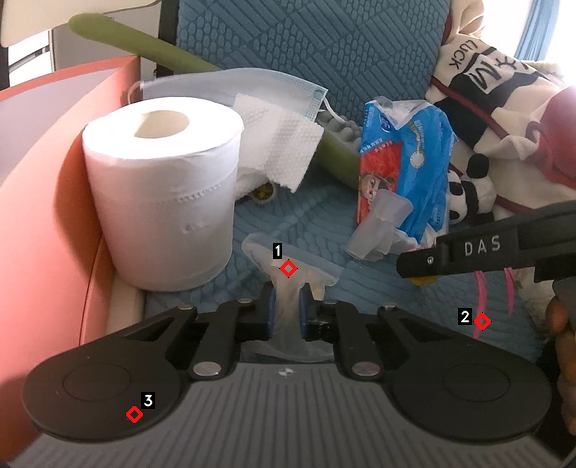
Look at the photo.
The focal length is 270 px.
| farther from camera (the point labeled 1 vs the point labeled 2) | point labeled 2 |
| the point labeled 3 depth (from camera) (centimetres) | 4.0 |
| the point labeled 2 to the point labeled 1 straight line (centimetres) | 19.8 |
